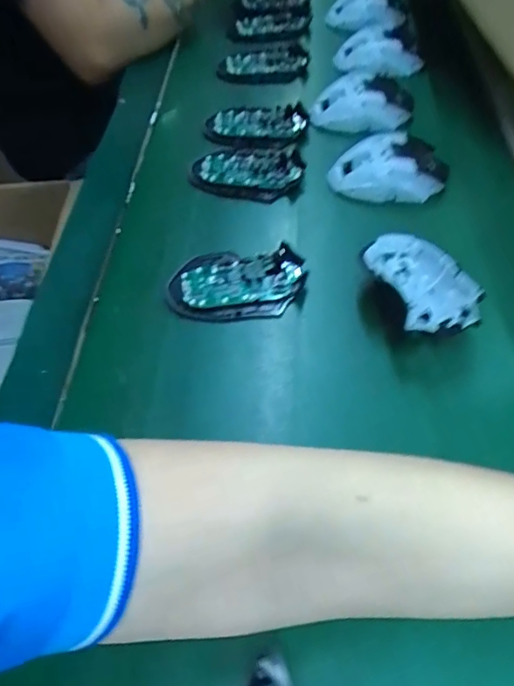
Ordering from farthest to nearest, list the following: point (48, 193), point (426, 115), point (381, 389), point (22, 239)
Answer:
point (22, 239) > point (48, 193) > point (426, 115) > point (381, 389)

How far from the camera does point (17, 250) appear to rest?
0.859 metres

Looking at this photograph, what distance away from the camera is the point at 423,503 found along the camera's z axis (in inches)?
6.42

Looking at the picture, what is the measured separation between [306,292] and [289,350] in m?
0.057

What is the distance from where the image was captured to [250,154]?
51.5 cm

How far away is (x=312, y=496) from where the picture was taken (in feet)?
0.526

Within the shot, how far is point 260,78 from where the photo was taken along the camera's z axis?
598 millimetres

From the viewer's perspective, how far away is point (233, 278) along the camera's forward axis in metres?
0.420

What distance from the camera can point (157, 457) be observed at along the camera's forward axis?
165 millimetres

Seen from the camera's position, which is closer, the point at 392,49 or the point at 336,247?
the point at 336,247

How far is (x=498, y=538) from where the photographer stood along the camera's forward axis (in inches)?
6.58

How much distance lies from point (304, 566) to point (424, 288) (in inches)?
11.79

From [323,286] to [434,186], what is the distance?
0.168 meters

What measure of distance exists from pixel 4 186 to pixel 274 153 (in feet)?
1.574

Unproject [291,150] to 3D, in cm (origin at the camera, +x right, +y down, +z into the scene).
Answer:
(3.6, -20.1, 51.2)

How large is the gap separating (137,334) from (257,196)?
19.0cm

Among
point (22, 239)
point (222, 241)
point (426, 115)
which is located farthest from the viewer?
point (22, 239)

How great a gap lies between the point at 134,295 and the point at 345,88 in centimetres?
32.8

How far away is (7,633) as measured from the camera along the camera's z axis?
12.3 centimetres

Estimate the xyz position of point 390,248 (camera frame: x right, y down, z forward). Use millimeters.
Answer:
(112, -79, 411)

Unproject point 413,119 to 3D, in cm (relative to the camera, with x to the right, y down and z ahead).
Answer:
(17.4, -24.8, 54.3)

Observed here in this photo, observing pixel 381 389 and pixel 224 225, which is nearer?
pixel 381 389
